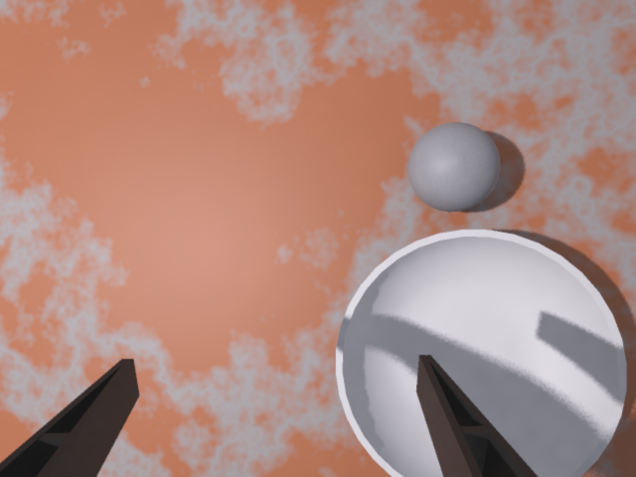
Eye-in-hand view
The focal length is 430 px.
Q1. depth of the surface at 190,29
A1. It's 23.6 centimeters away.

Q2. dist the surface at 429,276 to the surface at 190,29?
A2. It's about 18.4 centimeters.

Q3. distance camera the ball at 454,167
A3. Roughly 17.4 centimeters.

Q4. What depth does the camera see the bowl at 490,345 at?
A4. That's 20.4 centimeters.

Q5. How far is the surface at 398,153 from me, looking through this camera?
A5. It's 21.6 centimeters away.

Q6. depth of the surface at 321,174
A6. 22.3 centimeters.

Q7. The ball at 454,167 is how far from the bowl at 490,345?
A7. It comes to 9.0 centimeters.

